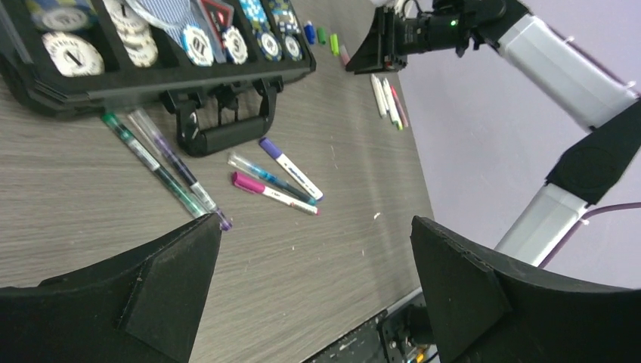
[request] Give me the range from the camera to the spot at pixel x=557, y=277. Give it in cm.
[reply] 7.6
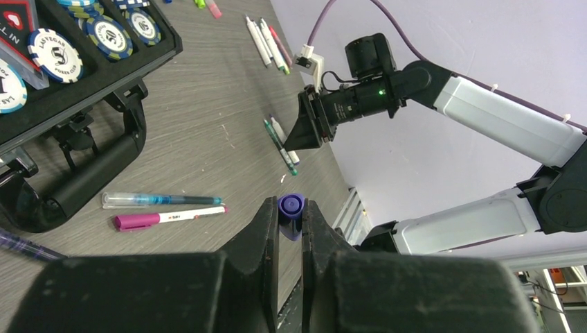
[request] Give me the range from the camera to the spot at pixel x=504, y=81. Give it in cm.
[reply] 62.8
